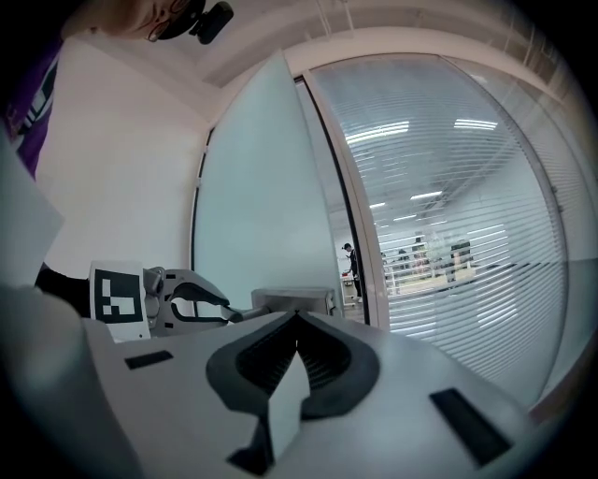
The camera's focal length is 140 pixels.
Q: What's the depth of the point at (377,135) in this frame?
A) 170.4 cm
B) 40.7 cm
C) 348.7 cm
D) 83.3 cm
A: B
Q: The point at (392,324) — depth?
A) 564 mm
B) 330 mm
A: B
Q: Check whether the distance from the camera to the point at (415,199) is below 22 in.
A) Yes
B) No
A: A
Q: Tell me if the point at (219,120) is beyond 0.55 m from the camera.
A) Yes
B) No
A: A
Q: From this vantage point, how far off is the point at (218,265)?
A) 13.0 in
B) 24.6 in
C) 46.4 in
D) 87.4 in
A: B
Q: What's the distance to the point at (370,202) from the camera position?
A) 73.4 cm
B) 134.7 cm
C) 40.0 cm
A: C
